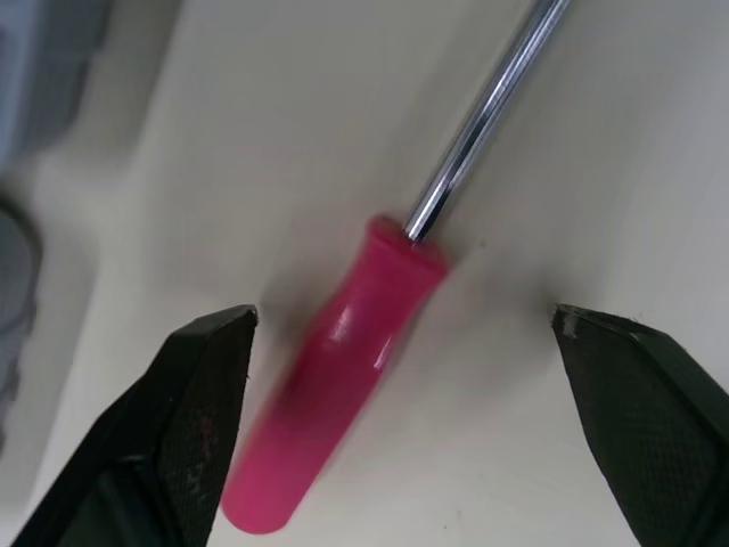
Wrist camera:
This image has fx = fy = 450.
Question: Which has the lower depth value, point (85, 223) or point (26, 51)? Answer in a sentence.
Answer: Point (26, 51) is in front.

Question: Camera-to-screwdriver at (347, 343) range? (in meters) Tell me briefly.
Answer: Around 0.096 m.

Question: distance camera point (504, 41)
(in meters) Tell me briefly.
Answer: Estimated at 0.079 m.

